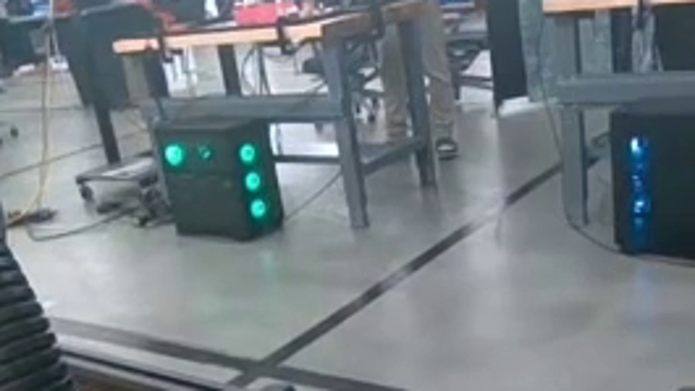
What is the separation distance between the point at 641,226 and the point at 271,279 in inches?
46.70

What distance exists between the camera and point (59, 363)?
18.9 centimetres

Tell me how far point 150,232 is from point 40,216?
65.7cm

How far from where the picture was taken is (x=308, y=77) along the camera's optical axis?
389.8 centimetres

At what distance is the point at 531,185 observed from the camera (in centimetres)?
339.7

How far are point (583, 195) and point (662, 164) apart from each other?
0.496 metres

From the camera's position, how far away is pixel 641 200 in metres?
2.517

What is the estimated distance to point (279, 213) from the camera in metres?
3.248

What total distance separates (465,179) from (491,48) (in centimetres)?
70.5

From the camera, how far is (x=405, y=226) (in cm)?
312.7

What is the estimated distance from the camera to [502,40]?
3.889m

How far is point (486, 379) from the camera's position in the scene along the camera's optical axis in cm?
194.6

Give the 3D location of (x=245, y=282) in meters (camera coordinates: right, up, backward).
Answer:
(-0.332, -0.290, -2.817)

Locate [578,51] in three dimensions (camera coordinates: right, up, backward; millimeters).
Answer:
(772, 474, -2856)

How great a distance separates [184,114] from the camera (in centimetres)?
326.6

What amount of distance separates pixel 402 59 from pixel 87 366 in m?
2.996

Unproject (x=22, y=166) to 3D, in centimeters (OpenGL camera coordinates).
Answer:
(-153.8, 12.3, -420.1)

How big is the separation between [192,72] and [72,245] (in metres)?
0.887
